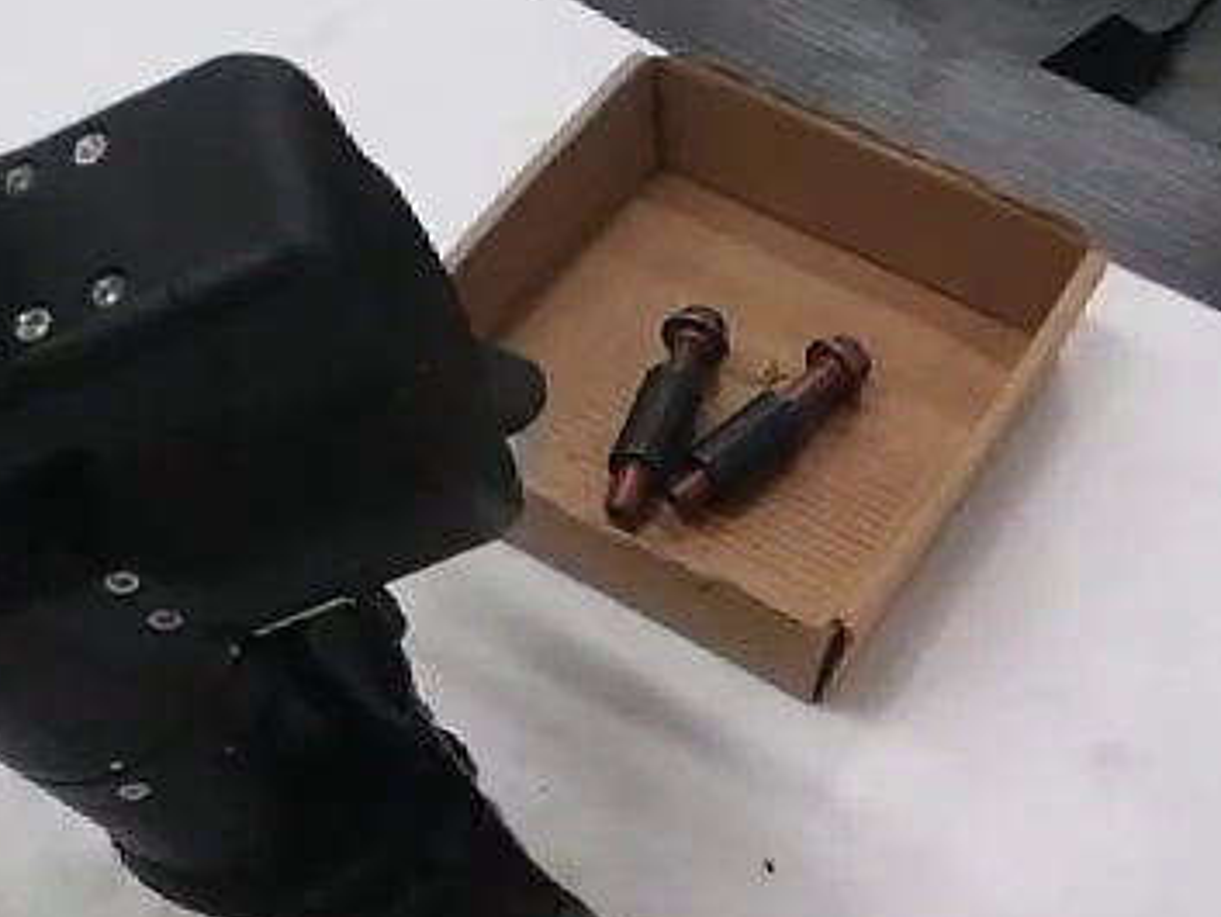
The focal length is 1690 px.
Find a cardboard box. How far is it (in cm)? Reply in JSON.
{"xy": [693, 188], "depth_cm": 54.2}
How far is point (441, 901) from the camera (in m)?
0.315
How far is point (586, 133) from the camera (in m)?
0.503
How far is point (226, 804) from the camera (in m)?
0.305
